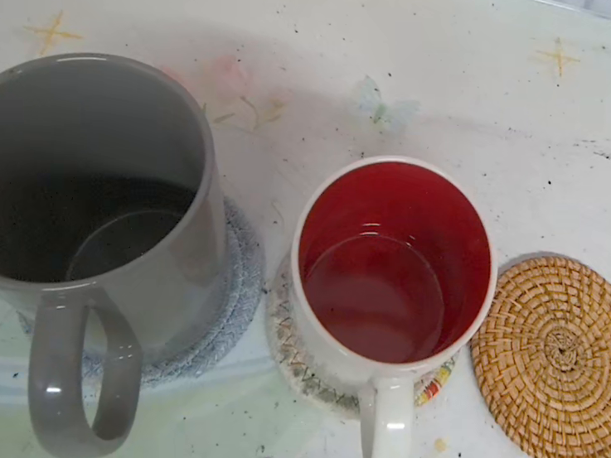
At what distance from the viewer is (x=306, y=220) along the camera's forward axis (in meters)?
0.231

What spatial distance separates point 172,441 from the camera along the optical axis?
0.286 meters

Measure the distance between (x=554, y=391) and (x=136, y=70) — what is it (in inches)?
9.57

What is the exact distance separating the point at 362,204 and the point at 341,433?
10.5cm

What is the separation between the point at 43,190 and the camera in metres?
0.258

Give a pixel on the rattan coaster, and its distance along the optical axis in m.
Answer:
[560, 360], 0.292 m

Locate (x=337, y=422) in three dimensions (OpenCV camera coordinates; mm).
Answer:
(19, 88, 287)

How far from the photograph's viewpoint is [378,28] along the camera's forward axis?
1.254 ft

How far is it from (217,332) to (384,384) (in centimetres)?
10.6

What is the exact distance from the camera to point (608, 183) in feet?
1.114

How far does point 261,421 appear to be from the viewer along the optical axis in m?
0.289

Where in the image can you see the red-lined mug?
[394,273]

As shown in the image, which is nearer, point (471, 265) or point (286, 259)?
point (471, 265)

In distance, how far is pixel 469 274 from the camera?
249 mm

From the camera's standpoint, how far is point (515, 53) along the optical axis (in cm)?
37.9

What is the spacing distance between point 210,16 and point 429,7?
14.9 centimetres

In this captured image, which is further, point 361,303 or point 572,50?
point 572,50

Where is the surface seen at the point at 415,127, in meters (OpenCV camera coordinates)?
(0.072, -0.061, 0.353)

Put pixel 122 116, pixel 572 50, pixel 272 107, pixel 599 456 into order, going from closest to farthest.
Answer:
pixel 122 116
pixel 599 456
pixel 272 107
pixel 572 50
